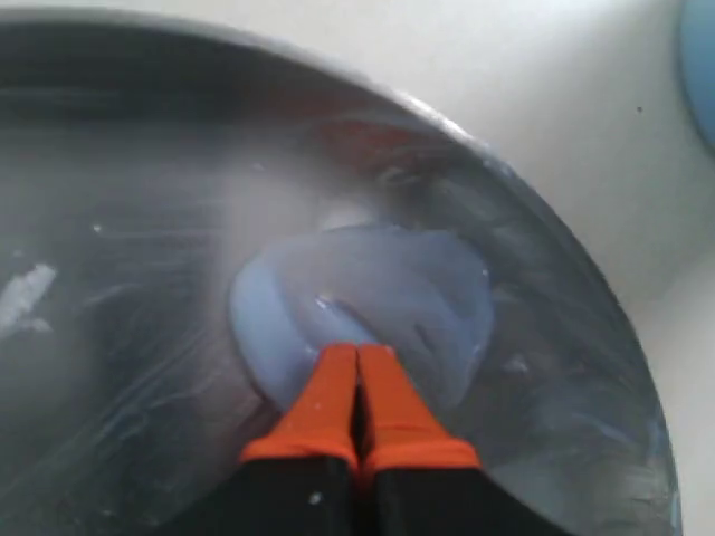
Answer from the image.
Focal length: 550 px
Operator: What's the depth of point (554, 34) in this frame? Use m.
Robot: Point (554, 34) sits about 0.145 m away.
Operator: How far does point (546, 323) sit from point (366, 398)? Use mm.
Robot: It's about 67 mm.
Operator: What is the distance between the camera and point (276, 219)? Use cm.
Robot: Approximately 12.2 cm.
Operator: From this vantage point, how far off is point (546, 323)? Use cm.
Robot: 14.1 cm or so.
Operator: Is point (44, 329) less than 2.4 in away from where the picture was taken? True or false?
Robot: False.
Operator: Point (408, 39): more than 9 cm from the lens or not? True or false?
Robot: True.
